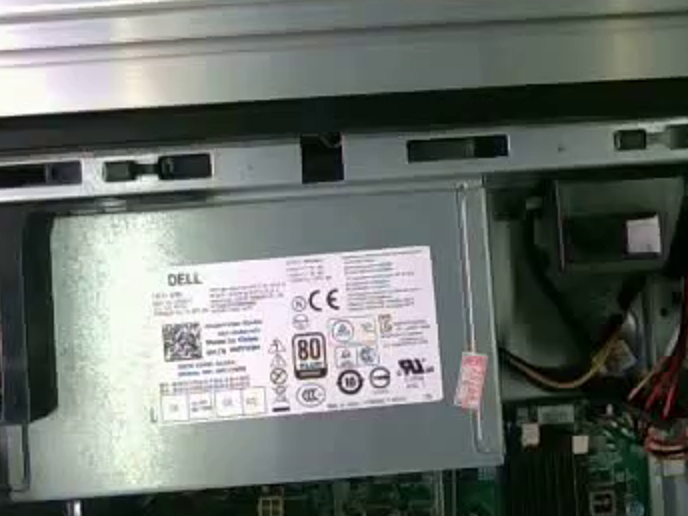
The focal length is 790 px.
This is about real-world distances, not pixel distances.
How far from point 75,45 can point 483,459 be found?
27.9 cm

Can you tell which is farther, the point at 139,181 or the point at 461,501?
the point at 461,501

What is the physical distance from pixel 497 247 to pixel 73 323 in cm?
21.0

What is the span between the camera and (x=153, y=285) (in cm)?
21.6

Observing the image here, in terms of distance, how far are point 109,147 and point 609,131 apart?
0.132 meters

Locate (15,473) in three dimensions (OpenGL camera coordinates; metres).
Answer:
(-0.088, -0.057, -0.214)

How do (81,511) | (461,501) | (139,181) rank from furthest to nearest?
(461,501) > (81,511) > (139,181)

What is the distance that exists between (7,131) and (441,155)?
0.114 metres

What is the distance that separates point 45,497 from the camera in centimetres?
21.4

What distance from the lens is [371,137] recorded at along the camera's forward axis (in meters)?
0.208

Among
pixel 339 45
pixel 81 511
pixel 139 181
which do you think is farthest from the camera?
pixel 339 45

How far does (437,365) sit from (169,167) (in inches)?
3.51

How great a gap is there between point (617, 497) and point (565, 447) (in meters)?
0.033

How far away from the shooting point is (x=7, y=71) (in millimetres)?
376

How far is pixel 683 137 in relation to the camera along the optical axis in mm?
210

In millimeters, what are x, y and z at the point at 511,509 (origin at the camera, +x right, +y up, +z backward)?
(74, -112, -352)

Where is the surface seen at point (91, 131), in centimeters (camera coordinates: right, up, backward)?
(-6.6, 3.3, -20.6)

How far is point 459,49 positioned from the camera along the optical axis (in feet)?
1.242

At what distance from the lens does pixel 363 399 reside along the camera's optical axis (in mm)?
216

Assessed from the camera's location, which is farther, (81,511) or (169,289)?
(81,511)

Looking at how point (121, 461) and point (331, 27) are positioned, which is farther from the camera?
point (331, 27)

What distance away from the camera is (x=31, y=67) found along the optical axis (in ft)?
1.235

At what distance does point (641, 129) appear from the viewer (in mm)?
210
